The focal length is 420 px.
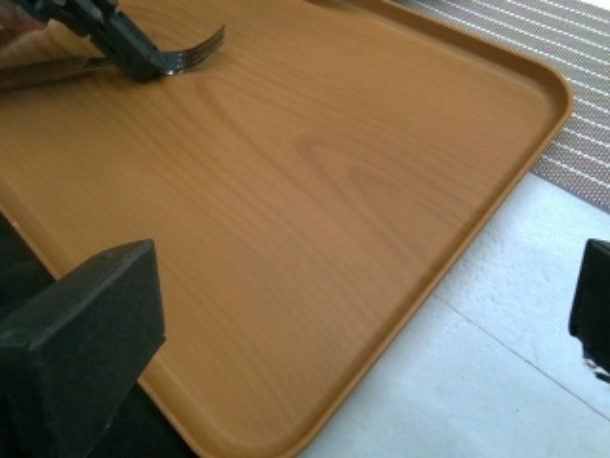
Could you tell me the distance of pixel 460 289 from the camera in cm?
18.8

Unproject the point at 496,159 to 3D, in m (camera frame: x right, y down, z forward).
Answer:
(0.102, -0.037, 0.215)

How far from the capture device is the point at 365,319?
7.26 inches

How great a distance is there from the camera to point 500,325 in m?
0.177

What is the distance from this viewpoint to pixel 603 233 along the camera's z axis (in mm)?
191

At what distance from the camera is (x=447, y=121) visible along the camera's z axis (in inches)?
9.18

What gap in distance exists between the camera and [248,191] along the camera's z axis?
230 mm

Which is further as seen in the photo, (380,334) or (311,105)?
(311,105)

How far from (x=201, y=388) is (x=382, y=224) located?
0.113 m

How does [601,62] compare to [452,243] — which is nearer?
[452,243]

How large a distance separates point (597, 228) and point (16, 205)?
31.5 cm

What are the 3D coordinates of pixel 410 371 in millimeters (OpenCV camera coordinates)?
(45, 60, 174)

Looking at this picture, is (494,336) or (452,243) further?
(452,243)

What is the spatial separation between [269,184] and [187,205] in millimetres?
47

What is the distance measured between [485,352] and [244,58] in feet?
0.778

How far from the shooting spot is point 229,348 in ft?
0.617

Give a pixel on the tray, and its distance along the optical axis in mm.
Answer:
(305, 208), 219 mm

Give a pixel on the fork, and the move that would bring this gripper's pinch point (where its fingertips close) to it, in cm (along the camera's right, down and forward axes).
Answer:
(195,52), offset (-9.1, -13.0, 18.1)

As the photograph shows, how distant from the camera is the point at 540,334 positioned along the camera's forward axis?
0.173 meters
